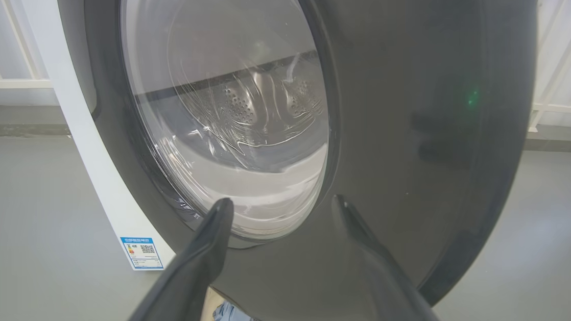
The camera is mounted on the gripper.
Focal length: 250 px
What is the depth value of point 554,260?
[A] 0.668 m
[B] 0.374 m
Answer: [A]
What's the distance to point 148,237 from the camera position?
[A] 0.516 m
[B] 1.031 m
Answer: [A]
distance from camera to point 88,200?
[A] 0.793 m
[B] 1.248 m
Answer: [A]
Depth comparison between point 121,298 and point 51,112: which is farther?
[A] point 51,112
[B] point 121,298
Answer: [A]
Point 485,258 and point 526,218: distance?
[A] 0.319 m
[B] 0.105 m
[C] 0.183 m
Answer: [A]
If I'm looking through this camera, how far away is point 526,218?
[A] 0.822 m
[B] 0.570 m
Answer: [A]
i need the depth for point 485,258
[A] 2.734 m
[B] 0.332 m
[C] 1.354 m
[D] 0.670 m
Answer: [D]
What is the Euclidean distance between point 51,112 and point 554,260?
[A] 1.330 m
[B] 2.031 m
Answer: [B]
